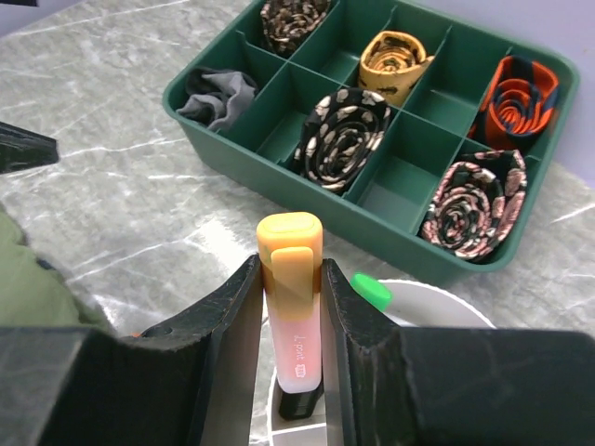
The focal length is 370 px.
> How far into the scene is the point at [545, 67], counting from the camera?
334 millimeters
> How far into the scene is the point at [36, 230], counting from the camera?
351 millimeters
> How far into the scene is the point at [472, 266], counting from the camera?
245 millimeters
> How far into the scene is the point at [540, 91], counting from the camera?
343 millimeters
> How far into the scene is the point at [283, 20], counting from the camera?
373 millimeters
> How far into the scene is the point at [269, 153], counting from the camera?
382 millimeters
